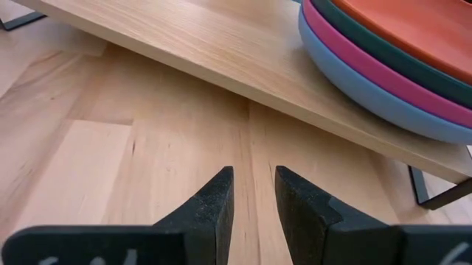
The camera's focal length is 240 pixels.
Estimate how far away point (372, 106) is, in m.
0.154
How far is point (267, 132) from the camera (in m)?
0.214
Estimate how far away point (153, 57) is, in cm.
18.3
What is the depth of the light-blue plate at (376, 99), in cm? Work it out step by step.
Actual size ≈ 12.1 cm
Opposite edges: (301, 36), (451, 142)
Size in the image = √((451 - 301)² + (142 - 36)²) = 184 px
Depth = focal length × actual size / size in the image = 240 × 12.1 / 184 = 15.8 cm
